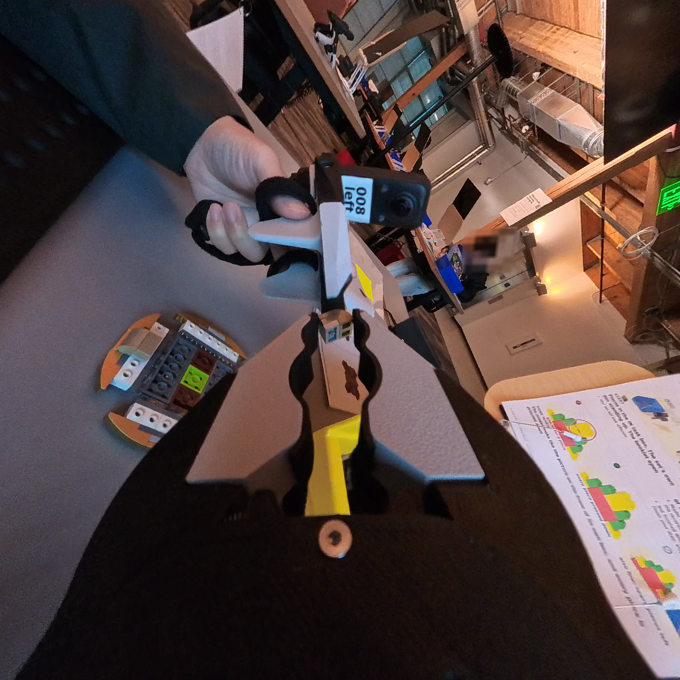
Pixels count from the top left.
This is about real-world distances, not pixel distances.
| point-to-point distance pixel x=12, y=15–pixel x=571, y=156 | 6992 mm |
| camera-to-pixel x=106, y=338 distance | 175 mm |
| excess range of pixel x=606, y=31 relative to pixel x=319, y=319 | 1862 mm |
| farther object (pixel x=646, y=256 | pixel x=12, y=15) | pixel x=646, y=256 |
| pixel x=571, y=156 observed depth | 4918 mm |
